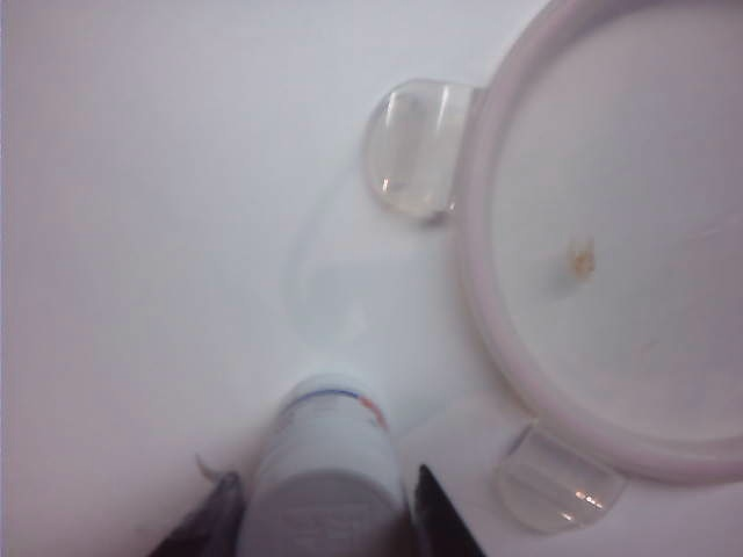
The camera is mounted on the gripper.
How far is the lid at (605, 232) laterally from where the fingertips are? [mm] Roughly is fine. Right by 75 mm
Estimate the straight-line distance from the gripper tips to the small white medicine bottle at (332, 465). [mm] Roughly is fine. 4 mm
In the end effector's frame, where vertically is the lid at (605, 232) compared with the gripper's line of pointing? [mm] Roughly is fine. Up by 16 mm
How far does the hand have to reach forward to get level with the lid at (605, 232)? [mm] Roughly is fine. 79 mm
